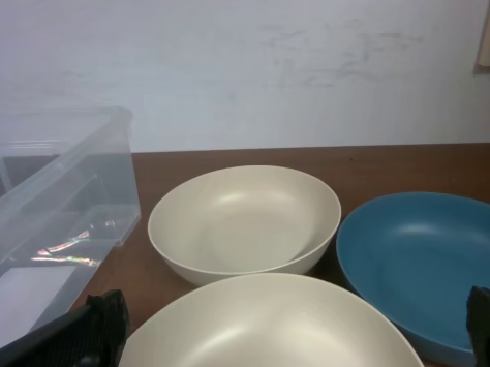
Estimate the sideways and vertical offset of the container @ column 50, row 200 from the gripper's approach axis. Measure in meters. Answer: Left 0.206 meters and down 0.059 meters.
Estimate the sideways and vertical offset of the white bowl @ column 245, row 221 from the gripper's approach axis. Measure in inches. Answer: Left 2.2 inches and down 5.7 inches.
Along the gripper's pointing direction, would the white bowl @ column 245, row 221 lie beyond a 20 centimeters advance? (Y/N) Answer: Y.
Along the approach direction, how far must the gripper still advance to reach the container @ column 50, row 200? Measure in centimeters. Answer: 18.1 centimeters.
